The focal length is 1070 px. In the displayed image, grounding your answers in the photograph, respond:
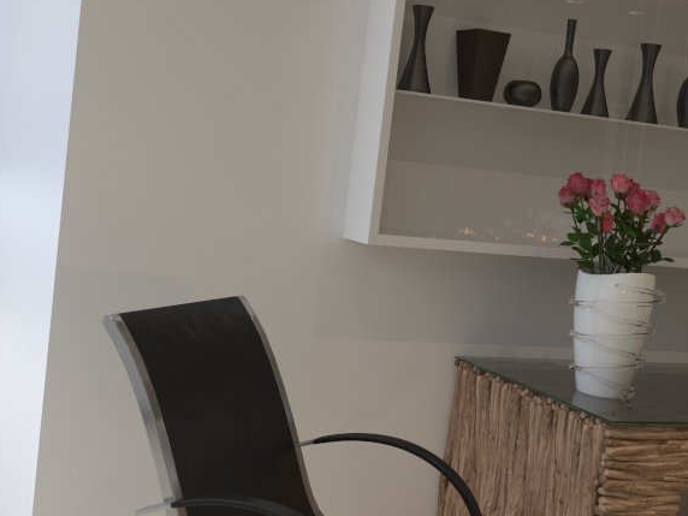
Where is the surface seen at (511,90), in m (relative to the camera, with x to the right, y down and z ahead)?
(0.52, -0.52, 3.35)

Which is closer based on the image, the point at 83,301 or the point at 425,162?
the point at 83,301

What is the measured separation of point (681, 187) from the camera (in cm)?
369

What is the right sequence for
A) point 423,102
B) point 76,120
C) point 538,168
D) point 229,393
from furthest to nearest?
point 538,168 → point 423,102 → point 76,120 → point 229,393

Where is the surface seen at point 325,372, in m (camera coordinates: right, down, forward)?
(-0.06, 0.36, 3.39)

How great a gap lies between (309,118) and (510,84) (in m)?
0.63

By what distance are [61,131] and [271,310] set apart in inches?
32.8

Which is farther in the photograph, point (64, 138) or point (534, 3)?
point (534, 3)

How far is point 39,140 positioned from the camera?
11.0 ft

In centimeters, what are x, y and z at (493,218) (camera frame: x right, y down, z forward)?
(46, -12, 338)

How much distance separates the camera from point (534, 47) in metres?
3.36

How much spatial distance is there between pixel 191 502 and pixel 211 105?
1291 millimetres

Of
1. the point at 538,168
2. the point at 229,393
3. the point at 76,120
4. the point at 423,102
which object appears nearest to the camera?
the point at 229,393

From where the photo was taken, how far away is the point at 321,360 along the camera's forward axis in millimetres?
3377

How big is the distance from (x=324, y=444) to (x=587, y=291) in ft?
3.10

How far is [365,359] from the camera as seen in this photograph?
11.3ft

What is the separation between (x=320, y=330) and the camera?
132 inches

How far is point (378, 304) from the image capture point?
3.44 meters

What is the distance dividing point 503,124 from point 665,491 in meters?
1.16

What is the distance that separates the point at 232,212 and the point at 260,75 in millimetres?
418

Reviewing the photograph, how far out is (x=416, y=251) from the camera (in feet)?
11.4

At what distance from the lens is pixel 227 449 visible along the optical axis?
258 cm

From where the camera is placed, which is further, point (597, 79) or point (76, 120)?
point (597, 79)
